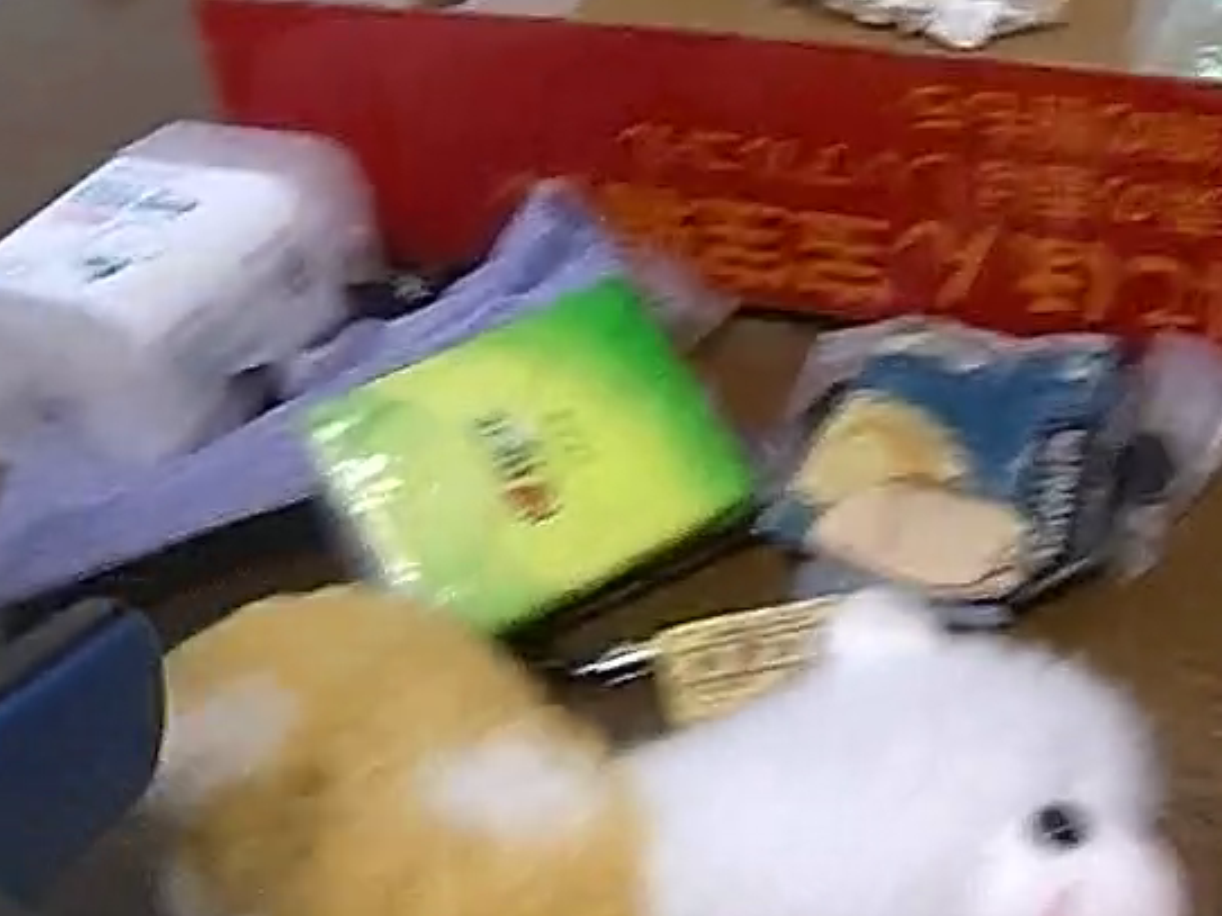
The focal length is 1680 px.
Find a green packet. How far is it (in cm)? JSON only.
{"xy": [552, 453], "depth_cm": 28.4}
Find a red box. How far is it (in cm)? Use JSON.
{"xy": [964, 158], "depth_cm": 31.4}
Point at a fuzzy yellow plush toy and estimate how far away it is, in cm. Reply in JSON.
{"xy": [903, 860], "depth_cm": 17.7}
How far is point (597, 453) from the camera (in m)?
0.286
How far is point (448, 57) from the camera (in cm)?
35.7
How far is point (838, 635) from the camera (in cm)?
21.6
